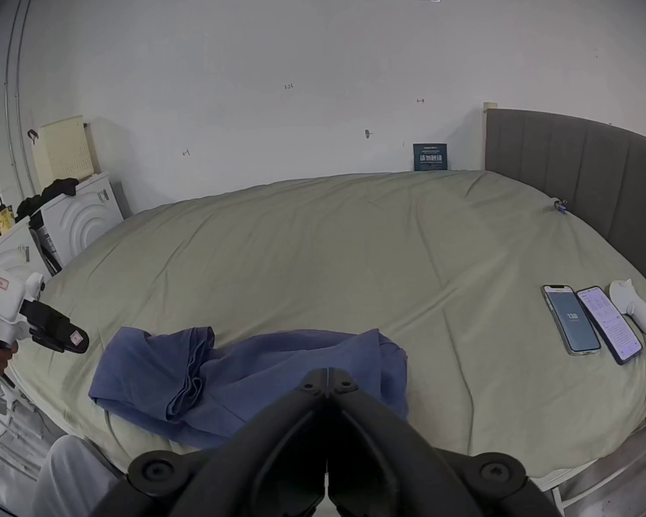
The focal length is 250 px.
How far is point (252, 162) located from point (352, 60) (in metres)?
0.72

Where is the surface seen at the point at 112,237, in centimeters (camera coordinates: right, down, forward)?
(-102.5, -11.1, 91.4)

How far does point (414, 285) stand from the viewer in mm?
384

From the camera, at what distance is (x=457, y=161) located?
108.9cm

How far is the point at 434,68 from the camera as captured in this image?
0.86 metres

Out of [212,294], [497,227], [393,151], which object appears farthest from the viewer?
[393,151]

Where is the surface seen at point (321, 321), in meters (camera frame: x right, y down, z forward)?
(-0.002, 0.091, 0.347)

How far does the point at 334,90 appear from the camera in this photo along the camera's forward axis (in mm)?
991

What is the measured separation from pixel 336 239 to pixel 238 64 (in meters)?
1.10

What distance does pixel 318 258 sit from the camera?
490 millimetres

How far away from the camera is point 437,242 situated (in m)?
0.47

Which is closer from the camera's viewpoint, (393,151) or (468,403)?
(468,403)

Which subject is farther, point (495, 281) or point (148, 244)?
point (148, 244)

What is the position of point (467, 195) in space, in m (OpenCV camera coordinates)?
(0.448, -0.200, 0.665)

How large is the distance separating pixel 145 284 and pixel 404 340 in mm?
581

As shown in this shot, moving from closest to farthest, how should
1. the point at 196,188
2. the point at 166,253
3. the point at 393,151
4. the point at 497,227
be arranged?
the point at 497,227 → the point at 166,253 → the point at 393,151 → the point at 196,188

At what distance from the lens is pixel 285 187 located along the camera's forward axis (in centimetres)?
102.6

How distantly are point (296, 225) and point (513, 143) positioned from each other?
0.89m

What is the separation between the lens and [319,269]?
1.495 ft

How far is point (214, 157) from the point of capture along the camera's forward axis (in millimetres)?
1199

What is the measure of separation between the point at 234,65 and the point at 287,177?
26.44 inches

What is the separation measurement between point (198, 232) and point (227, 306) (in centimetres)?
43.3

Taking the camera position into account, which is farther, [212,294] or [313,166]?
[313,166]
